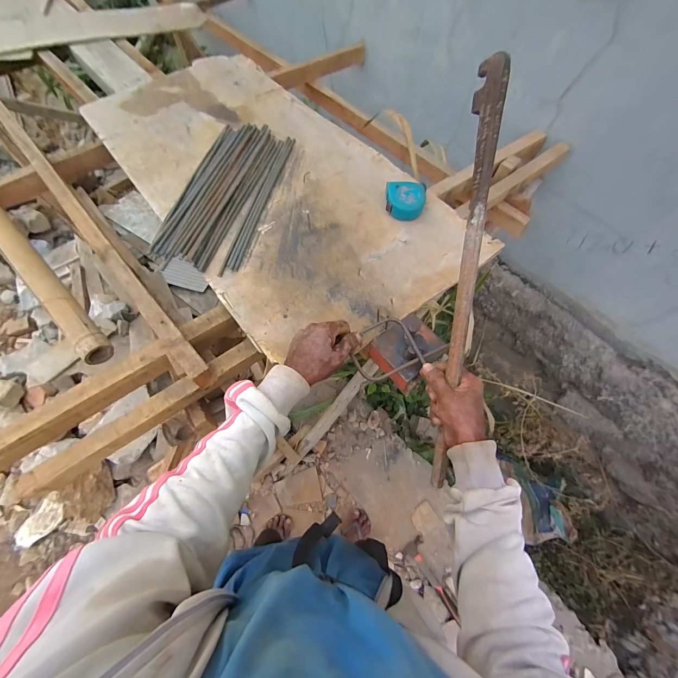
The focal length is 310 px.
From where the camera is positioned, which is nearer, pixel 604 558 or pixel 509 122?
pixel 509 122

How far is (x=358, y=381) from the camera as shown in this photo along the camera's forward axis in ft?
4.078

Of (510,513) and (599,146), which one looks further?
(599,146)

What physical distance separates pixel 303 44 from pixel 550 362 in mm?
1793

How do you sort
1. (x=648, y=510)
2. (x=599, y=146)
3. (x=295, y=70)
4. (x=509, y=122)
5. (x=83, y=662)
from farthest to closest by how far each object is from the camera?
1. (x=648, y=510)
2. (x=295, y=70)
3. (x=509, y=122)
4. (x=599, y=146)
5. (x=83, y=662)

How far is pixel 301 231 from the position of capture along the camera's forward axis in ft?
2.097

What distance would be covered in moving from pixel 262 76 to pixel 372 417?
131.8cm

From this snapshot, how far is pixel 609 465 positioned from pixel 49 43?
261.7 centimetres

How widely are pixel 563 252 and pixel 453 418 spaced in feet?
3.387

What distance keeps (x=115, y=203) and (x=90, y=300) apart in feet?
2.922

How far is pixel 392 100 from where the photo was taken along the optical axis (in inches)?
48.50

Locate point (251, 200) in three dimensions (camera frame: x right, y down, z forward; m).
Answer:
(-0.189, -0.300, 0.674)

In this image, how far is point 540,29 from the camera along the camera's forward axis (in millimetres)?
796

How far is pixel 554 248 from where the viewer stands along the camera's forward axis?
3.681 feet

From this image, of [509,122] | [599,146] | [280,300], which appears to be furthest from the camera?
[509,122]

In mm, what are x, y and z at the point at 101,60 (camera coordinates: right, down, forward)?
(-741, -872, 971)

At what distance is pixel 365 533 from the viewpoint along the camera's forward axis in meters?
1.241

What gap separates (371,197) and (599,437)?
142.4 cm

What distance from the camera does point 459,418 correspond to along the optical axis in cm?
41.2

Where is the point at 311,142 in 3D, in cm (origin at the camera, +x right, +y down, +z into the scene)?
(-6.8, -48.8, 77.2)

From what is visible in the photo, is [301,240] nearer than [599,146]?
Yes

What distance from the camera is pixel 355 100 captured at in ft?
4.406

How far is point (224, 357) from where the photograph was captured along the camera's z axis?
586 mm
